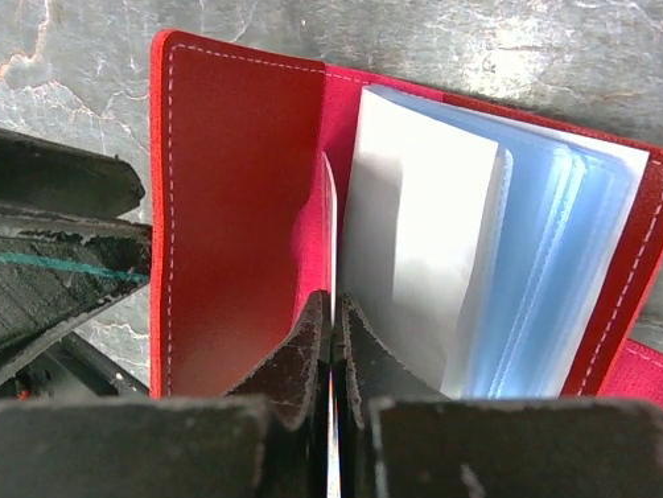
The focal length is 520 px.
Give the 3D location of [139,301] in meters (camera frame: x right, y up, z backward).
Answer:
(-0.089, -0.025, -0.242)

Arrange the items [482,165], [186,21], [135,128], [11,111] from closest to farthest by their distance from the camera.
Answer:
[482,165]
[186,21]
[135,128]
[11,111]

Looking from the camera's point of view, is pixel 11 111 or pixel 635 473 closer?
pixel 635 473

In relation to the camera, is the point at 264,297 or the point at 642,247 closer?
the point at 642,247

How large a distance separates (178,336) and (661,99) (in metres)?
0.12

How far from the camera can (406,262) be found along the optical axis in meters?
0.12

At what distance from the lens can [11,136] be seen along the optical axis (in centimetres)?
12.8

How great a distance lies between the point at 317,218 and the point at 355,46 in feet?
0.17

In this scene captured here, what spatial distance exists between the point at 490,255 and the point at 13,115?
0.25m

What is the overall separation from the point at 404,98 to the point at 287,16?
0.178 ft

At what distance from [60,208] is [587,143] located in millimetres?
130

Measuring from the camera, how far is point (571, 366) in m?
0.12

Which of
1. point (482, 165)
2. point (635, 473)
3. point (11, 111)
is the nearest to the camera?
point (635, 473)

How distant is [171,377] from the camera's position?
13.2 cm

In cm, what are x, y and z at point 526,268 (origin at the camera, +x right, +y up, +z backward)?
(4.1, -0.4, -10.8)

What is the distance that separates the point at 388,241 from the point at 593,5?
7.1 centimetres

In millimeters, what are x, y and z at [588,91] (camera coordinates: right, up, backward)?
(60, 37, -120)

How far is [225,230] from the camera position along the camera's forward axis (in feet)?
0.43

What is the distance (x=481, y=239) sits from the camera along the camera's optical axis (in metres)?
0.10

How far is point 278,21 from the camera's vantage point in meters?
0.16

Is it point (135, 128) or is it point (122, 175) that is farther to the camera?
point (135, 128)

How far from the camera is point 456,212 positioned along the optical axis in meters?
0.11

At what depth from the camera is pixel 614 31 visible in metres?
0.11
